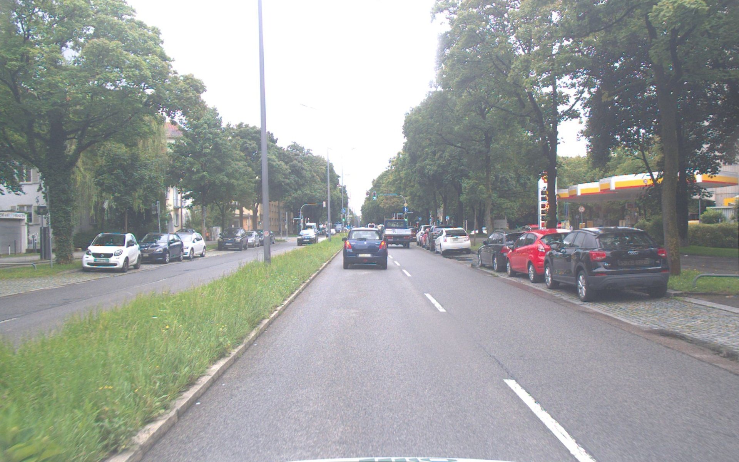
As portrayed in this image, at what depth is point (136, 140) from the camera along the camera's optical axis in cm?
2741

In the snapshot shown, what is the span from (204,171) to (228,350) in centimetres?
4882

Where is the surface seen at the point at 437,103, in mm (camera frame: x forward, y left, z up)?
(35405, -3532, 6704)

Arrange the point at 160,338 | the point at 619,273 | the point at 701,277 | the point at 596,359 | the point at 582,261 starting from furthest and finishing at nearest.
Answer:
the point at 701,277, the point at 582,261, the point at 619,273, the point at 596,359, the point at 160,338

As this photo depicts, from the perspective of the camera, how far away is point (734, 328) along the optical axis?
31.6ft

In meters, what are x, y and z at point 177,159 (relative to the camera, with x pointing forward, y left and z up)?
(48.50, 15.44, 5.05)

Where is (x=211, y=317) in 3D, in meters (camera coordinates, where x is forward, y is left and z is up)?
(7.29, 1.92, -1.01)

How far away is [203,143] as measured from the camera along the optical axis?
157ft

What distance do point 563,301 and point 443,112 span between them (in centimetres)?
2738

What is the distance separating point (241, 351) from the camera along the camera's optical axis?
7253mm

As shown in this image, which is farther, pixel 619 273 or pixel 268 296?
pixel 619 273

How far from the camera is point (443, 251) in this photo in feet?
119

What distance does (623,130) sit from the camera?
1082 inches

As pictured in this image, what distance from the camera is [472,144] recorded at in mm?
36649

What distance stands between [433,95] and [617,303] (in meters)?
24.9

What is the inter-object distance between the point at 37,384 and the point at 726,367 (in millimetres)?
7014

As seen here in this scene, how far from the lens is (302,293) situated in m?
14.3

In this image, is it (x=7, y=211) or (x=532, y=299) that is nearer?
(x=532, y=299)

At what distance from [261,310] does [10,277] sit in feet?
54.3

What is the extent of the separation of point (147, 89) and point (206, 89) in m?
2.54

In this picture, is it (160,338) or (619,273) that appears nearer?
(160,338)

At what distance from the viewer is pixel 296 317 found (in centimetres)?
1065

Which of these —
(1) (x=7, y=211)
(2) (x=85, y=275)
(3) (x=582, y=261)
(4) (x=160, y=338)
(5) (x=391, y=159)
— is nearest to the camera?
(4) (x=160, y=338)
